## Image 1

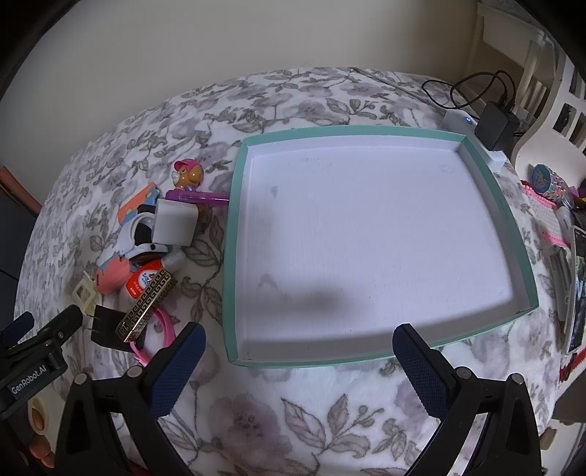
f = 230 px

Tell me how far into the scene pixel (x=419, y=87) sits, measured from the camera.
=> 30.3 centimetres or so.
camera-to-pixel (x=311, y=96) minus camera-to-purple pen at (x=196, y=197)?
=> Roughly 9.2 centimetres farther from the camera.
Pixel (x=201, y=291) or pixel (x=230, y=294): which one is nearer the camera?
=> pixel (x=230, y=294)
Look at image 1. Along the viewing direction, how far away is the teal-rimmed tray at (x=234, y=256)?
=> It's about 18.4 centimetres away.
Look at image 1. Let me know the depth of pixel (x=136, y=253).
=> It's about 16.6 centimetres away.
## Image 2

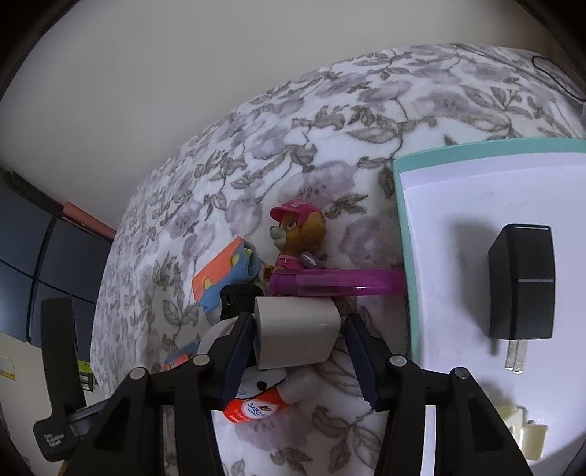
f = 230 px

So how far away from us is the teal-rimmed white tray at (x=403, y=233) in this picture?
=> That's 10.6 centimetres.
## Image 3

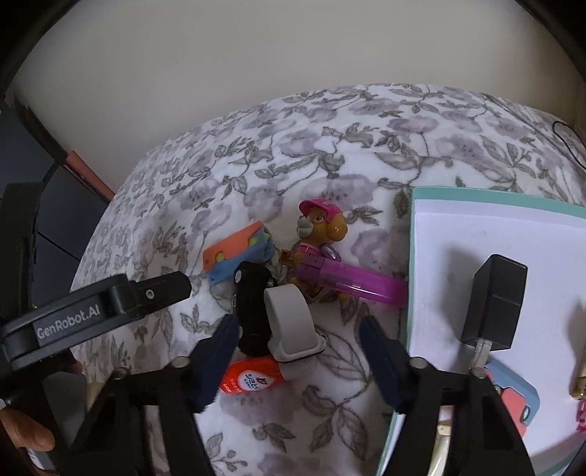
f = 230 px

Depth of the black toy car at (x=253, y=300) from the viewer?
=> Its depth is about 16.2 centimetres.
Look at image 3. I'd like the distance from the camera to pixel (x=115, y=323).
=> Close to 6.8 centimetres.
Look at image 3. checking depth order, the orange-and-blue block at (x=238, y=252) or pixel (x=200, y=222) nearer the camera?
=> The orange-and-blue block at (x=238, y=252) is nearer.
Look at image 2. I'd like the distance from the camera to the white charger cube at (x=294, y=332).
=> Roughly 10.7 centimetres from the viewpoint.
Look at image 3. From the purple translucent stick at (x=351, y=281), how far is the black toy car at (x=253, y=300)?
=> Approximately 7.2 centimetres.
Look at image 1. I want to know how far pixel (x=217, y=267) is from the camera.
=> 20.4 centimetres or so.
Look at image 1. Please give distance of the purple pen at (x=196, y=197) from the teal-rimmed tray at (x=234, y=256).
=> Around 7.9 centimetres.
